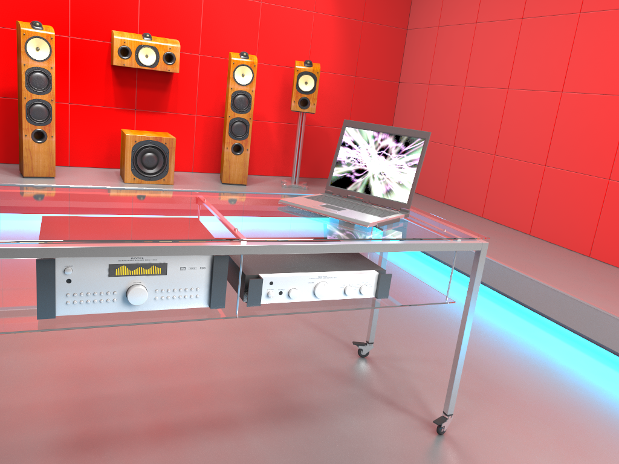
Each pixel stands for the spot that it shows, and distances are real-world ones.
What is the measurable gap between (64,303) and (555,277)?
251 cm

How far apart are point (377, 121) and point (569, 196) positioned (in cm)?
227

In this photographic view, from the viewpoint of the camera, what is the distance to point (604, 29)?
130 inches

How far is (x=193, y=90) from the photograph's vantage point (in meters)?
4.57

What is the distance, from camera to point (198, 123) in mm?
4664

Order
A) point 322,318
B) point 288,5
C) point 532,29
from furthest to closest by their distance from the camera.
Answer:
point 288,5 → point 532,29 → point 322,318

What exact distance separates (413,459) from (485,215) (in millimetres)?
2926

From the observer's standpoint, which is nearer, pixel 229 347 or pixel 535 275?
pixel 229 347

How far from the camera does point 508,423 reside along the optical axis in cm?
191

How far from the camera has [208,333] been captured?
2.32 meters

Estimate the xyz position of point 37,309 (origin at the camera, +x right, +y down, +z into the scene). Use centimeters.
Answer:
(-60, 17, 119)

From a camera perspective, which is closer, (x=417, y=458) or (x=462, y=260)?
(x=417, y=458)

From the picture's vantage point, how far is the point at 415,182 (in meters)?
1.76

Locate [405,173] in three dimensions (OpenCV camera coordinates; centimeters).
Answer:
(32, -20, 178)

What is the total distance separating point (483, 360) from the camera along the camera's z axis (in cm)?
238

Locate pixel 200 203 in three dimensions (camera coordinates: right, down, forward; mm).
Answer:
(-330, -86, 1631)

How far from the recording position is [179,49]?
422 centimetres

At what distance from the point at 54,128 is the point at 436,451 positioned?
3.31 metres

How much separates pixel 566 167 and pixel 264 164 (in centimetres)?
258

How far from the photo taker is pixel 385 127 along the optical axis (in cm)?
184

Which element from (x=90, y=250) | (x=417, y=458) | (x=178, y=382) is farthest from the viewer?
(x=178, y=382)

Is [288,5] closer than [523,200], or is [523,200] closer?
[523,200]

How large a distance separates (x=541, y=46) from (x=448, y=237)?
2.80m
